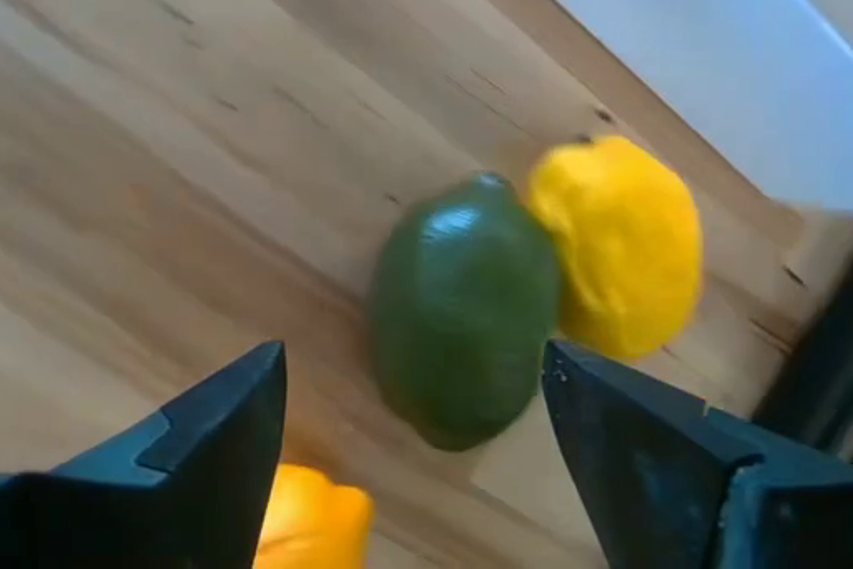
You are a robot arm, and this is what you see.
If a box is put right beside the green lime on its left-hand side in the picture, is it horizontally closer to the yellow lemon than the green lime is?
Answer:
no
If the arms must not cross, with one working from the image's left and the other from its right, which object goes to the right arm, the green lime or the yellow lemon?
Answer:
the yellow lemon
